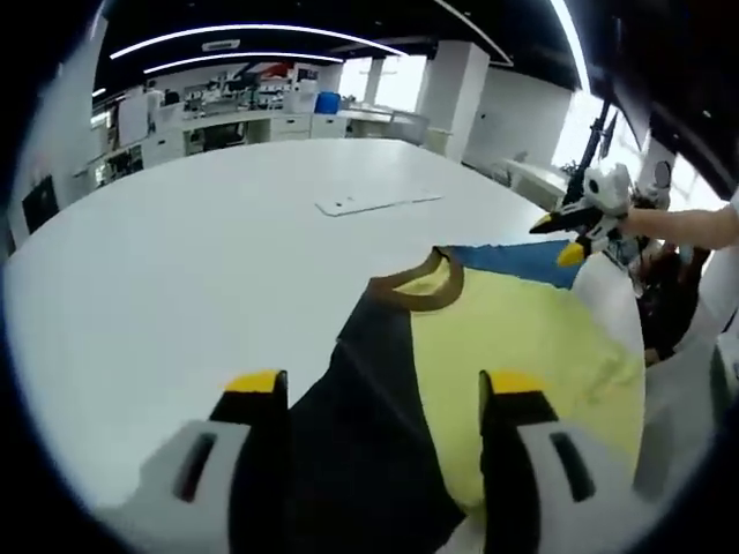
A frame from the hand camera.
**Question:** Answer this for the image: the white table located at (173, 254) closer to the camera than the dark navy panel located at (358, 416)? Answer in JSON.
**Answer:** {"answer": false}

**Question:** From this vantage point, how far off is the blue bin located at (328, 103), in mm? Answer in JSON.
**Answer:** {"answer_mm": 2036}

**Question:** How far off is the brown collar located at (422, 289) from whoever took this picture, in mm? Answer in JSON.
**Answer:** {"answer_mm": 260}

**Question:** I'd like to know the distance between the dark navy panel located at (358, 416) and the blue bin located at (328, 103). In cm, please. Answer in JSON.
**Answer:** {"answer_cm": 268.1}

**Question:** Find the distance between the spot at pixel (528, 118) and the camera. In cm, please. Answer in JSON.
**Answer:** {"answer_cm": 338.3}

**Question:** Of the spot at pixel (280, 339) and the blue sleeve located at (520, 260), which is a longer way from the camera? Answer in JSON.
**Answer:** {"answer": "blue sleeve located at (520, 260)"}

